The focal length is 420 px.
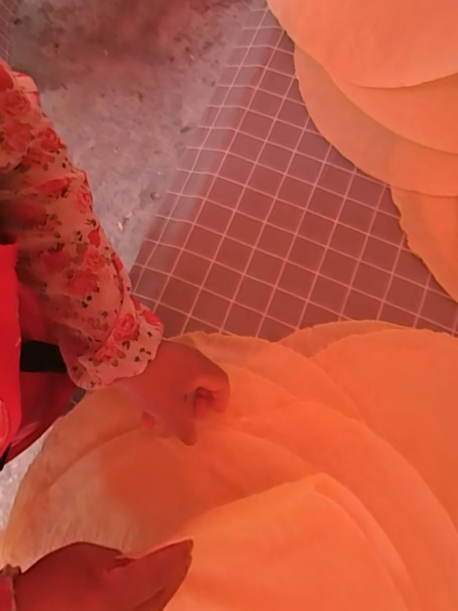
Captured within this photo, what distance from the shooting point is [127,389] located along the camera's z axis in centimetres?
37.0

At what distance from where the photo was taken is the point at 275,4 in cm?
51.8

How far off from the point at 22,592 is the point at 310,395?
29.1cm

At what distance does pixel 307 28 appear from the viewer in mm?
511

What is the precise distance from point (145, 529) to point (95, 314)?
0.22 meters

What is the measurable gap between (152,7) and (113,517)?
4.947ft

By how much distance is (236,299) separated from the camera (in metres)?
0.49

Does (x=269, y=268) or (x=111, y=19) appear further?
(x=111, y=19)

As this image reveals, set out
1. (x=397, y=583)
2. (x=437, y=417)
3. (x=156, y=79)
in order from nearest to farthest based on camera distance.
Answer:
(x=397, y=583), (x=437, y=417), (x=156, y=79)

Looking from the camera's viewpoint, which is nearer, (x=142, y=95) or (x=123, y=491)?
(x=123, y=491)

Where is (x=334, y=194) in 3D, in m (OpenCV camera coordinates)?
(0.130, -0.142, 0.512)

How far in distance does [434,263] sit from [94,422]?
418mm

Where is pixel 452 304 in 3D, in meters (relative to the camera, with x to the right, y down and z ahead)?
(0.249, -0.008, 0.500)

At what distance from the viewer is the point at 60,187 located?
1.024 ft

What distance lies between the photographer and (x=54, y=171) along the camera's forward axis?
308 millimetres

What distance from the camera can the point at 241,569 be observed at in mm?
437

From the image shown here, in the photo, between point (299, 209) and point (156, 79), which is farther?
point (156, 79)

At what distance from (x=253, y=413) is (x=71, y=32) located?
1484mm

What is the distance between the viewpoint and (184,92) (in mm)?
1277

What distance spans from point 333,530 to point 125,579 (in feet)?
0.65

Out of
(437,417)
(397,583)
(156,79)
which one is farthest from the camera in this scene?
(156,79)

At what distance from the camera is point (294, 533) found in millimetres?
439

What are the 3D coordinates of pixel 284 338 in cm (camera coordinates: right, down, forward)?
(5.9, 3.1, 49.0)
